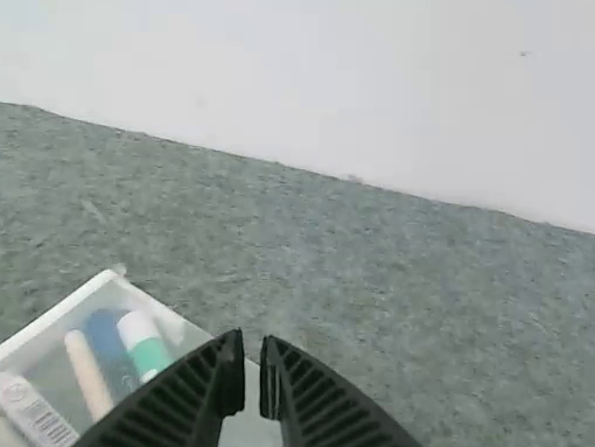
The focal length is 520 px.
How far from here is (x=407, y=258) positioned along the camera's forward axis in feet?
1.259

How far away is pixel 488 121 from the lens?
1.374ft

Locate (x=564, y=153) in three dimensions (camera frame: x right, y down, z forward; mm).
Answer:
(209, -55, 418)

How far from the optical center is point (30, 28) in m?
0.444

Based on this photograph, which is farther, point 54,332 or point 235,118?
point 235,118

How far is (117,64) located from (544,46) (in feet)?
1.101

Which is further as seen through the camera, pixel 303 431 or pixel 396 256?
pixel 396 256

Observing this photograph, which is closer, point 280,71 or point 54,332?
point 54,332

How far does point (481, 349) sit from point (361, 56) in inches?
9.17

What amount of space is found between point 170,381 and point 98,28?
15.87 inches

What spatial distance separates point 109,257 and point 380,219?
204mm

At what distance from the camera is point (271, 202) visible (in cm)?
41.6

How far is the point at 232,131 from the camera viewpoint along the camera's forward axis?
0.472 meters

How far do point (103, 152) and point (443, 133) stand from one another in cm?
28.1

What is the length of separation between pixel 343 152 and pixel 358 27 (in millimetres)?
107

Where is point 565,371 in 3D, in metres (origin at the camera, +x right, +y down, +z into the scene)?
(0.166, 0.092, 0.326)

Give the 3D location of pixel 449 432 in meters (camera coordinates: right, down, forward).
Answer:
(0.085, 0.116, 0.291)

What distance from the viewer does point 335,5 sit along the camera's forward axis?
0.392 meters

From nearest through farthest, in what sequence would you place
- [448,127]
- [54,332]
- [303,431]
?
1. [303,431]
2. [54,332]
3. [448,127]

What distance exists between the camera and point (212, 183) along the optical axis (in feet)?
1.391

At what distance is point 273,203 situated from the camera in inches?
16.33

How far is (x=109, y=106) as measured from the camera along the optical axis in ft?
1.564

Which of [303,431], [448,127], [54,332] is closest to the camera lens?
[303,431]
